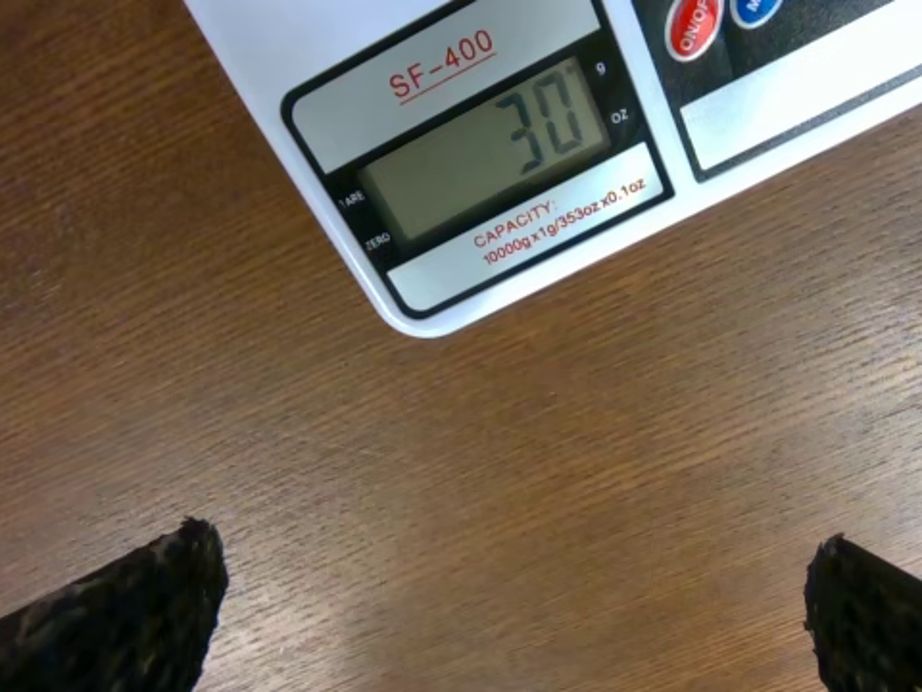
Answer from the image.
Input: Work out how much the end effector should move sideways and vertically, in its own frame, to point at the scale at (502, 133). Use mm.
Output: left by 5 / up by 55
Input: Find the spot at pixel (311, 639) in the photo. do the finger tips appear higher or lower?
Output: higher
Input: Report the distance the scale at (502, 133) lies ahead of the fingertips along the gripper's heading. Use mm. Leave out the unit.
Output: 69
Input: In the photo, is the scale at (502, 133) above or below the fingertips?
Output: above
